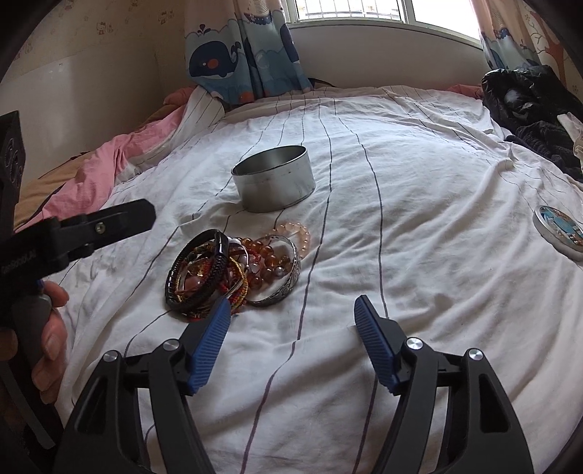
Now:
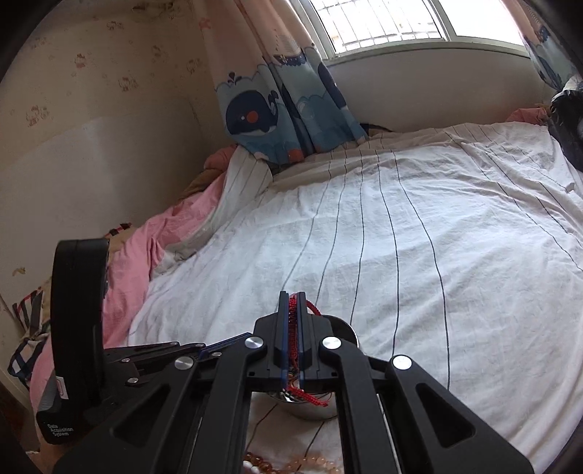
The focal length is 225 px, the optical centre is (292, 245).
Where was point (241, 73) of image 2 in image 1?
[210, 25]
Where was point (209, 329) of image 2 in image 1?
[180, 183]
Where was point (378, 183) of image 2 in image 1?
[318, 115]
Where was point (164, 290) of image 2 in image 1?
[128, 186]
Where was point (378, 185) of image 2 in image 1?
[317, 116]
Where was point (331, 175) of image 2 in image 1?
[277, 111]
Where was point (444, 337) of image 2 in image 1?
[366, 163]
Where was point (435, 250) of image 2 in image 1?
[358, 138]
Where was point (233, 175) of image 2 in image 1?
[192, 107]
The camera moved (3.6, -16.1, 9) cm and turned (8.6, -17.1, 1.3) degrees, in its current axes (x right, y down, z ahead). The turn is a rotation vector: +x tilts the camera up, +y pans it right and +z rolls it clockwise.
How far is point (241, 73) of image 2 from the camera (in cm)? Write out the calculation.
Match in image 1: (210, 25)
Lens distortion: too large to triangulate
Estimated depth ≈ 74.1 cm
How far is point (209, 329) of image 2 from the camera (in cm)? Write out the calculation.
Match in image 1: (180, 183)
Lens distortion: too large to triangulate
Estimated depth ≈ 28.2 cm
